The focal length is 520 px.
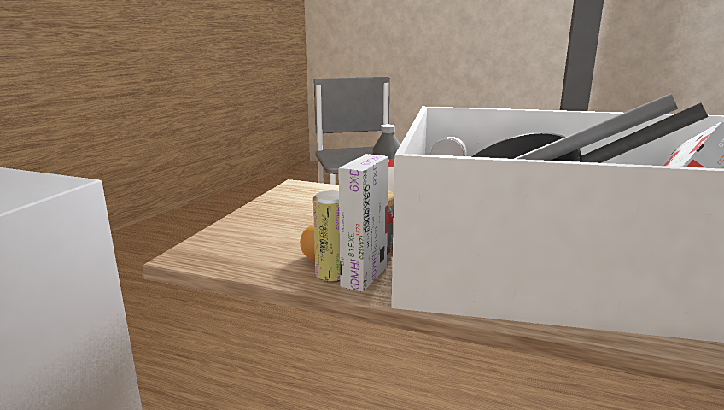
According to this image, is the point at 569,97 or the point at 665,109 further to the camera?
the point at 569,97

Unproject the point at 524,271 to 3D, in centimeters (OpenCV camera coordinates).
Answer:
(21.0, 8.5, 66.6)

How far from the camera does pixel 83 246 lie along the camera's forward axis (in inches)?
46.86

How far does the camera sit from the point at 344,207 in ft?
2.408

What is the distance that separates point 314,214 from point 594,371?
4.774 ft

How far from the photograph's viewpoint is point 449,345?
192.8cm

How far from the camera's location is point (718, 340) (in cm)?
64.6

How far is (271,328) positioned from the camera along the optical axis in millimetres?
2036

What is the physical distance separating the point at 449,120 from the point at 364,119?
6.290 feet

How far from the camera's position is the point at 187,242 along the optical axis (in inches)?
36.99

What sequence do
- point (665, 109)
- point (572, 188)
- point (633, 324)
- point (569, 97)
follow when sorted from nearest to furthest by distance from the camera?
point (572, 188) < point (633, 324) < point (665, 109) < point (569, 97)

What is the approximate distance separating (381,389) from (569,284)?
1174 millimetres

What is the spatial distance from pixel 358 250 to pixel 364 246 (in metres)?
0.011

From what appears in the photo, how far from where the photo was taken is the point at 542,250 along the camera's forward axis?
0.653 metres

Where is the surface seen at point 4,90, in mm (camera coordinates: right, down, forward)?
(-1644, -524, 2375)

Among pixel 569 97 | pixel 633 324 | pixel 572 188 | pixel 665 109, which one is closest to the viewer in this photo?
pixel 572 188

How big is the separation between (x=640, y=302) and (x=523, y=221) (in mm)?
181

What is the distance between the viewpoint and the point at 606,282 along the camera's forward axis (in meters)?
0.650

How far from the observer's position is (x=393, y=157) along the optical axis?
43.74 inches

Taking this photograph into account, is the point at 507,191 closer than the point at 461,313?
Yes

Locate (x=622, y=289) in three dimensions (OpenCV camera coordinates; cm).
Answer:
(32.8, 10.7, 64.9)

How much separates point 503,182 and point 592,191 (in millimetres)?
103
